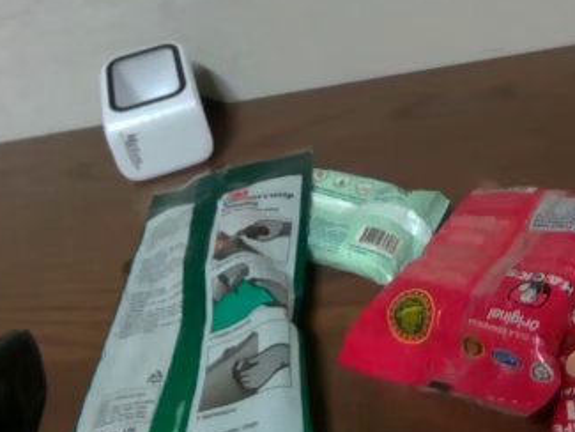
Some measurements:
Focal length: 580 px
(1) Would the hand remain short of the red sachet @ (x=459, y=331) following a 6cm forward move along its axis?
Solution: Yes
(2) Would the hand remain short of the packet @ (x=195, y=404) following a 7.1cm forward move along its axis?
Solution: Yes
(3) The packet @ (x=195, y=404): lateral and vertical shift needed to align the TCP?
Solution: Left 6.3cm; down 15.2cm
(4) How should I move, left or right, to get my gripper in line with the red sachet @ (x=459, y=331)?
Solution: Right
